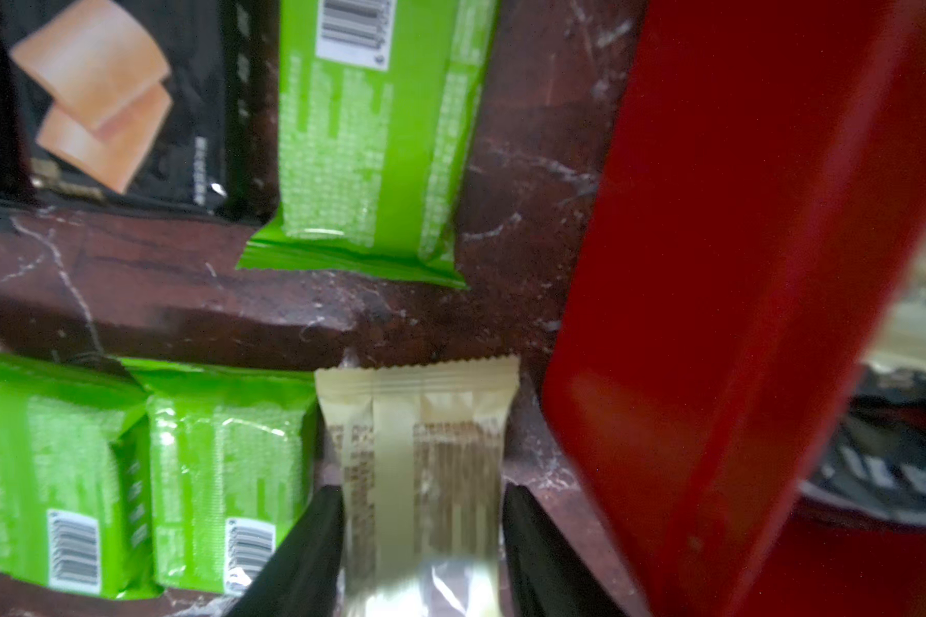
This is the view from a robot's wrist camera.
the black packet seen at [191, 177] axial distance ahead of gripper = 1.5 cm
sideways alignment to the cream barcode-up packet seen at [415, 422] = left 0.2 cm
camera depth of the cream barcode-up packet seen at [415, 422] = 7.9 cm
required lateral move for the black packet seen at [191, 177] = left
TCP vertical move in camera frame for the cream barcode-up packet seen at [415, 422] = up
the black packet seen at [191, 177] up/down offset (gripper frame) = up 7.7 cm
